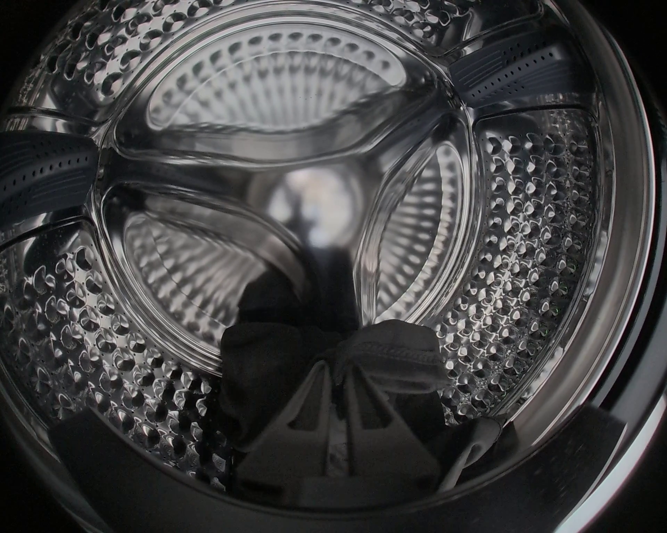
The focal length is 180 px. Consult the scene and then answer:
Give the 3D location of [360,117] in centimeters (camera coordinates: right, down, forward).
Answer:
(2.6, -13.9, 13.8)

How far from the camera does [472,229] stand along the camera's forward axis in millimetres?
226

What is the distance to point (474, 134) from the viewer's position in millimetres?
172

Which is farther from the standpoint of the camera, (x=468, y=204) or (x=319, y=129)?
(x=468, y=204)

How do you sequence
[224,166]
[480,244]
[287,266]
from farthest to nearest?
[480,244] > [287,266] > [224,166]

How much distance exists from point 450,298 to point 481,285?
0.173 ft

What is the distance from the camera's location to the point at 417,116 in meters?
0.152

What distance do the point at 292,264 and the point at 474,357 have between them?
0.262 metres

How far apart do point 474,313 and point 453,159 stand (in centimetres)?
21.7

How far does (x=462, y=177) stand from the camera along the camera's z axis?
20.7 cm

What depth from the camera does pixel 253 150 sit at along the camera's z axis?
12.4 cm

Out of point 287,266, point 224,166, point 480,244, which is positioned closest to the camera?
point 224,166

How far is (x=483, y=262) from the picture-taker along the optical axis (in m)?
0.214

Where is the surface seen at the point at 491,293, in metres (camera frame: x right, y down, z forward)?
(0.215, 0.037, 0.194)

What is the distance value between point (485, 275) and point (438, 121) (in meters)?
0.213

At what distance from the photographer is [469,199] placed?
0.218m

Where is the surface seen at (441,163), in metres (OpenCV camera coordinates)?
(0.142, -0.136, 0.196)

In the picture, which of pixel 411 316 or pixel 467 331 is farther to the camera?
pixel 411 316

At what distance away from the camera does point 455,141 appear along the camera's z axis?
0.178 meters

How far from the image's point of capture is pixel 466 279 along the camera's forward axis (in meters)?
0.236

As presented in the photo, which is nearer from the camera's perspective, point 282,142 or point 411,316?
point 282,142

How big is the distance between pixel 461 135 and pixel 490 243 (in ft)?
0.504

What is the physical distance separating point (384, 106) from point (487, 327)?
290 millimetres
